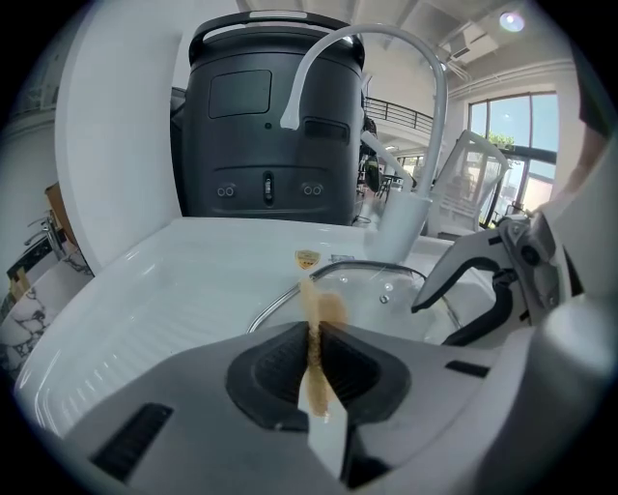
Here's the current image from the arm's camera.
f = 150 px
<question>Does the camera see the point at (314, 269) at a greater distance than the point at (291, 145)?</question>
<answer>no</answer>
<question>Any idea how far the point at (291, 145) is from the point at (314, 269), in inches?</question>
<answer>around 12.4 inches</answer>
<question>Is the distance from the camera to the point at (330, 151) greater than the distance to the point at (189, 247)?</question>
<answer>yes</answer>
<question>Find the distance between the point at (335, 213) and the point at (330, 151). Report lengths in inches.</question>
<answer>around 7.1 inches</answer>
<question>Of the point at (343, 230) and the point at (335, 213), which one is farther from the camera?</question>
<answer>the point at (335, 213)</answer>
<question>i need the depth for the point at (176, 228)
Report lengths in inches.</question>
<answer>around 9.7 inches</answer>
